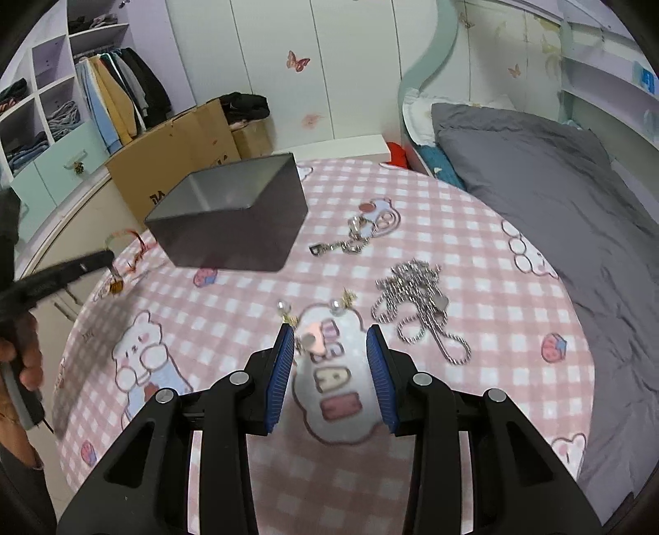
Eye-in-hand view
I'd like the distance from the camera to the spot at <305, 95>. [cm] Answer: Somewhere near 112.1 centimetres.
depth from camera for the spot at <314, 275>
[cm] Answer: 20.4 centimetres, roughly.
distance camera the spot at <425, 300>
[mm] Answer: 169 millimetres from the camera.
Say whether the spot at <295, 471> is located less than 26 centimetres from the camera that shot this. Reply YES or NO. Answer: YES
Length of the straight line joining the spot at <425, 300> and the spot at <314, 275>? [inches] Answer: It's about 3.5 inches.
